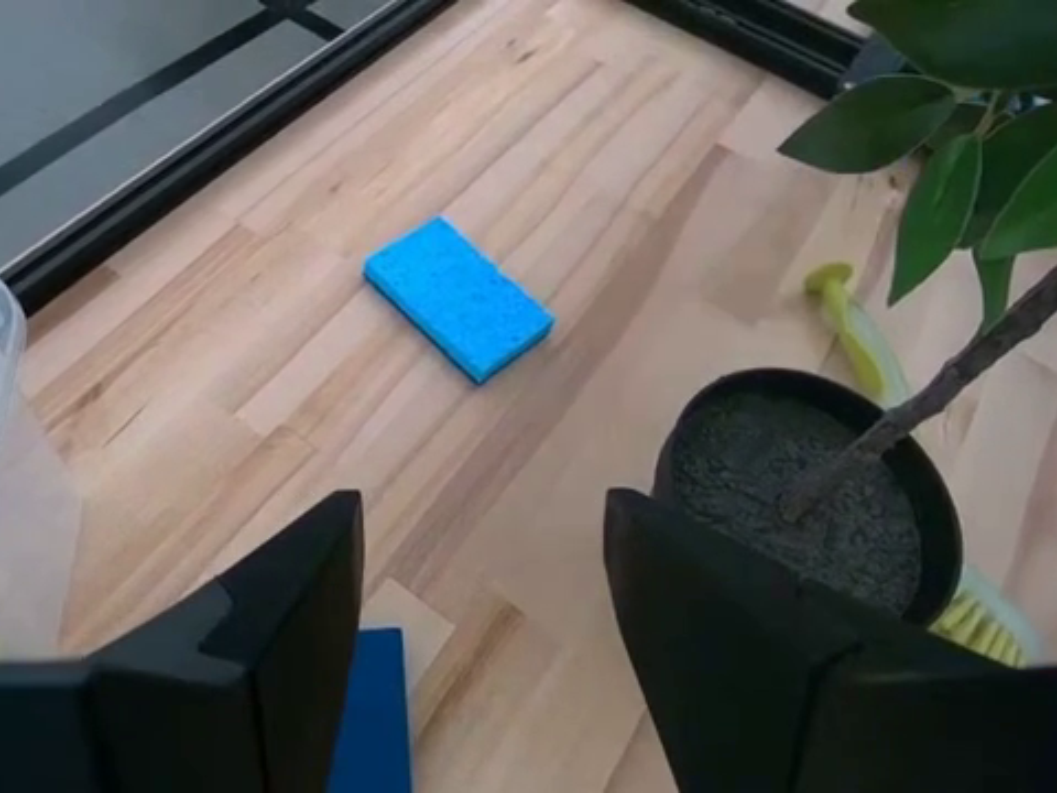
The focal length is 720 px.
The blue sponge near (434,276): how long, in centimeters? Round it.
That's around 10 centimeters.
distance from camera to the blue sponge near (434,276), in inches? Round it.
17 inches.
